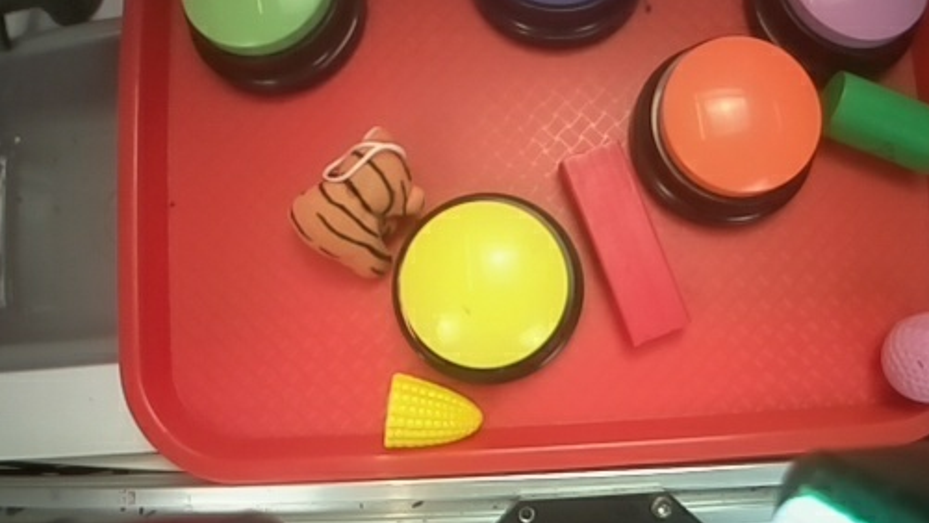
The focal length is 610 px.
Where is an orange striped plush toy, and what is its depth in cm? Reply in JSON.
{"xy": [355, 206], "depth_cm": 25.8}
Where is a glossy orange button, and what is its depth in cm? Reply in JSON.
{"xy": [735, 119], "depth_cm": 25.9}
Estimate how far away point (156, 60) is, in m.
0.285
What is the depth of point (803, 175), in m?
0.271
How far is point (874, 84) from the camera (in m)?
0.271
